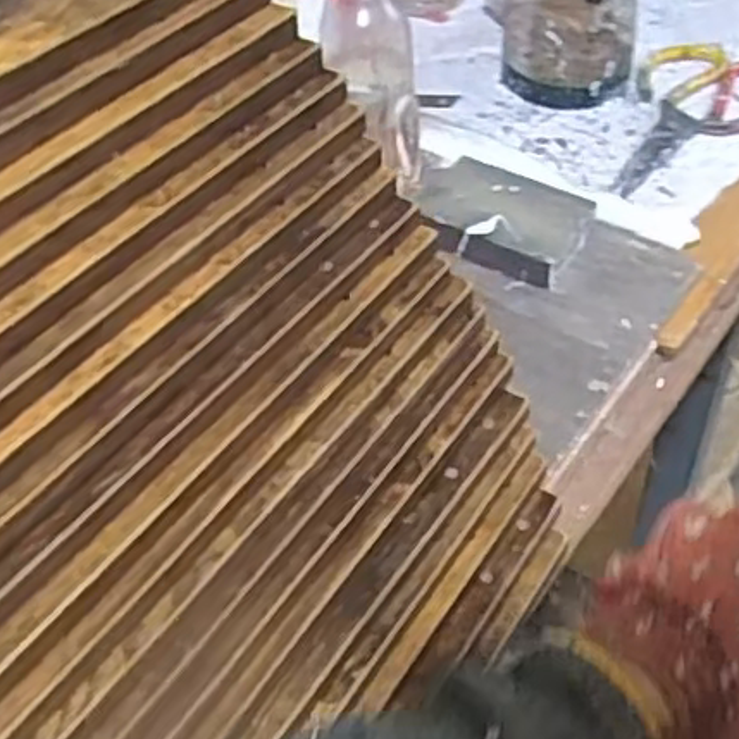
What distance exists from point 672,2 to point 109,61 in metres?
0.659

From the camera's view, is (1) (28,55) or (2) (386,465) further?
(2) (386,465)

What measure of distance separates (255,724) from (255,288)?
15.2 centimetres

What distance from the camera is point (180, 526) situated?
0.364 metres

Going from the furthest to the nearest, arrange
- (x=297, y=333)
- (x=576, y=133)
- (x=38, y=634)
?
(x=576, y=133)
(x=297, y=333)
(x=38, y=634)

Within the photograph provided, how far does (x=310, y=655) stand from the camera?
0.394 m

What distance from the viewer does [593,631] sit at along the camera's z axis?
357 millimetres

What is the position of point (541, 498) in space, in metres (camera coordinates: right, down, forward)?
(0.081, 0.059, 0.484)

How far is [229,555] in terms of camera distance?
375 mm

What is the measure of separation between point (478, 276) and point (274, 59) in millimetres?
249

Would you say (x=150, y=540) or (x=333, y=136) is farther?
(x=333, y=136)

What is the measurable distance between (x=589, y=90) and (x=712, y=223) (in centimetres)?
15.4

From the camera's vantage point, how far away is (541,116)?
750 millimetres

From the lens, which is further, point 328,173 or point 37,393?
point 328,173

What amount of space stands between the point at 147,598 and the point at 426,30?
623 mm

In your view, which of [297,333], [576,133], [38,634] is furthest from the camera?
[576,133]

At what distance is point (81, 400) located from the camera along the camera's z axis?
1.133ft

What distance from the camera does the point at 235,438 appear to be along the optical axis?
0.380 metres

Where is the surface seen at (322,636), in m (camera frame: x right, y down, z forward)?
(-0.016, 0.097, 0.399)

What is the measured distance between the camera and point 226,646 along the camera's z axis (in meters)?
0.372

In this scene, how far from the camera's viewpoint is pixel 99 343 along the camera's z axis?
35.0 centimetres

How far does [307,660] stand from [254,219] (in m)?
0.163

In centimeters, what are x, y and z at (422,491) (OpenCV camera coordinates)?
(2.4, 5.0, 43.9)
